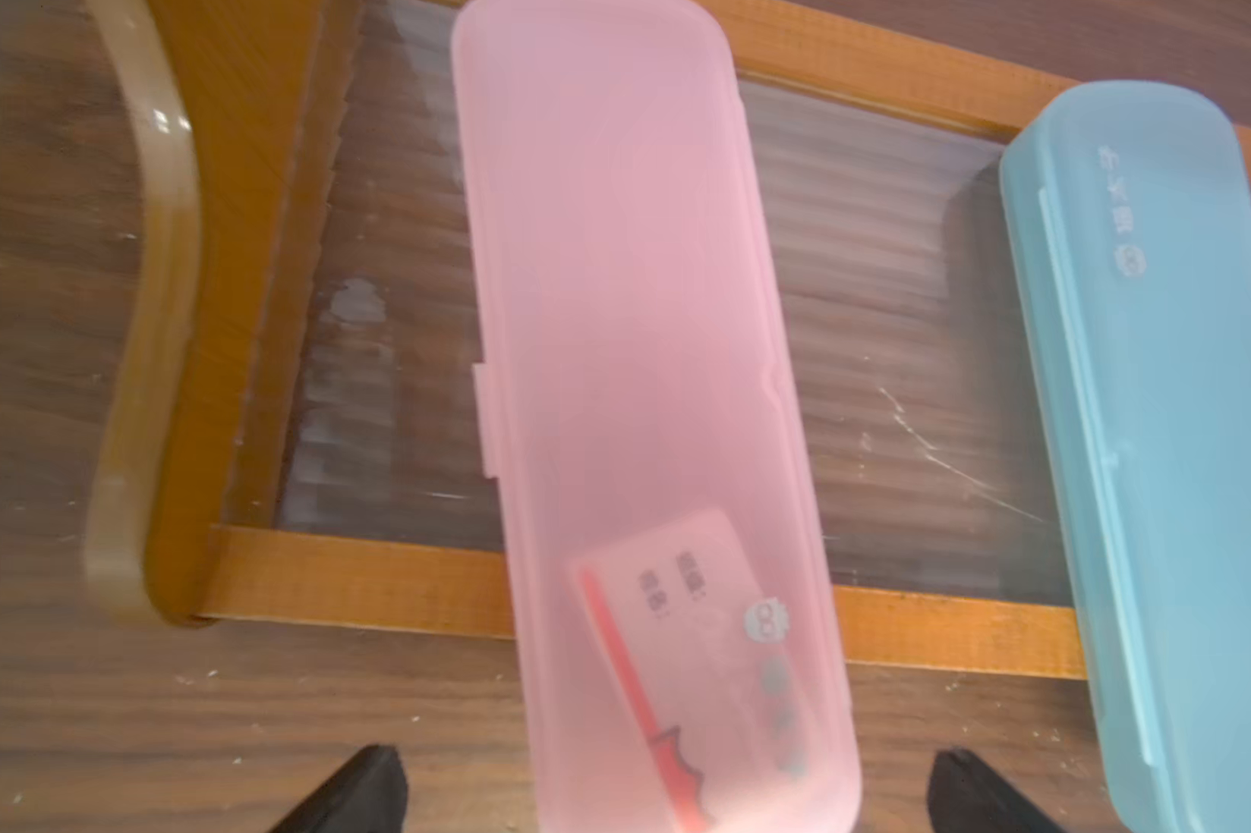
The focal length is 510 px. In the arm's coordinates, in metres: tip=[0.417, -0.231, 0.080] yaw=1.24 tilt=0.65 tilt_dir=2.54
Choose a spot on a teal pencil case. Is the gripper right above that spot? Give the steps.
Teal pencil case: pixel (1205, 589)
Spot straight below the gripper: (665, 725)
Offset right in the picture ≈ 0.155 m
Offset up in the picture ≈ 0.025 m
Picture right, in the arm's axes = (cos(yaw), sin(yaw)) = (cos(1.24), sin(1.24)) = (0.325, 0.946)
Picture up, in the arm's axes = (-sin(yaw), cos(yaw)) = (-0.946, 0.325)
Move = offset right * picture right + offset up * picture up = 0.155 * (0.325, 0.946) + 0.025 * (-0.946, 0.325) = (0.027, 0.155) m
Goal = tip + move = (0.417, -0.231) + (0.027, 0.155) = (0.444, -0.076) m
Length of the move = sqrt(0.027^2 + 0.155^2) = 0.157 m
Lined up (within 0.02 m)? 0.157 >= 0.02, so no
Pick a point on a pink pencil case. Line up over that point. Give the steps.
Pink pencil case: pixel (694, 754)
Spot straight below the gripper: (665, 725)
Offset right in the picture ≈ 0.006 m
Offset up in the picture ≈ -0.006 m
Picture right, in the arm's axes = (cos(yaw), sin(yaw)) = (cos(1.24), sin(1.24)) = (0.325, 0.946)
Picture up, in the arm's axes = (-sin(yaw), cos(yaw)) = (-0.946, 0.325)
Move = offset right * picture right + offset up * picture up = 0.006 * (0.325, 0.946) + (-0.006) * (-0.946, 0.325) = (0.008, 0.004) m
Goal = tip + move = (0.417, -0.231) + (0.008, 0.004) = (0.425, -0.227) m
Length of the move = sqrt(0.008^2 + 0.004^2) = 0.009 m
Already lined up (within 0.02 m)? 0.009 < 0.02, so yes
